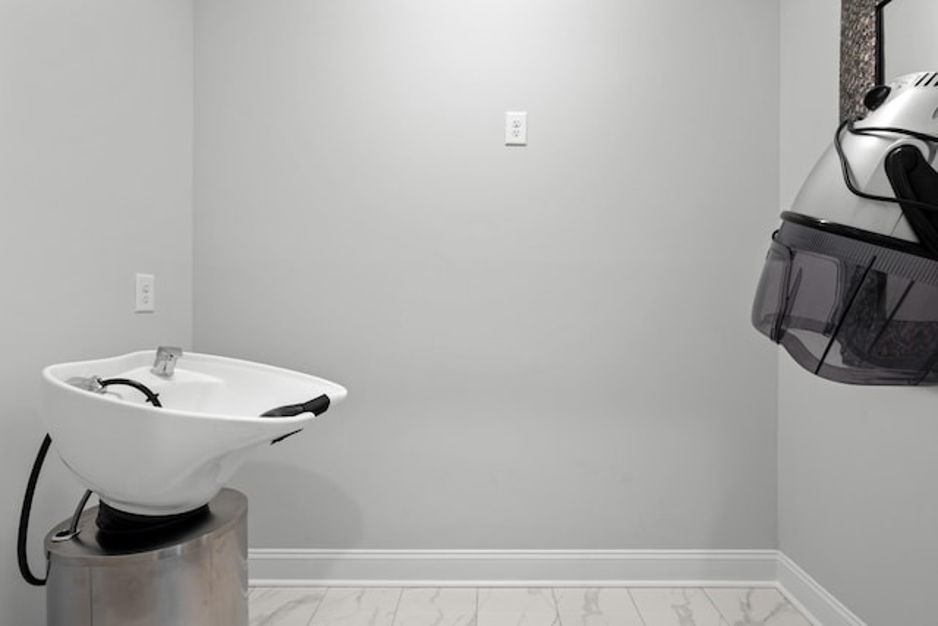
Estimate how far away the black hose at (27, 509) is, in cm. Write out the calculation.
Opposite edges: (44, 435), (39, 587)
Real size ~ 31.8 cm
Apparent size = sqrt((44 - 39)**2 + (587 - 435)**2) = 152 px
Focal length ~ 550 px
Distance from the camera = focal length * real size / apparent size = 550 * 31.8 / 152 = 115.1 cm
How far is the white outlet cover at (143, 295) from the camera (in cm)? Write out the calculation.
Opposite edges: (145, 273), (144, 312)
Real size ~ 12.1 cm
Apparent size = sqrt((145 - 144)**2 + (312 - 273)**2) = 39 px
Distance from the camera = focal length * real size / apparent size = 550 * 12.1 / 39 = 170.6 cm
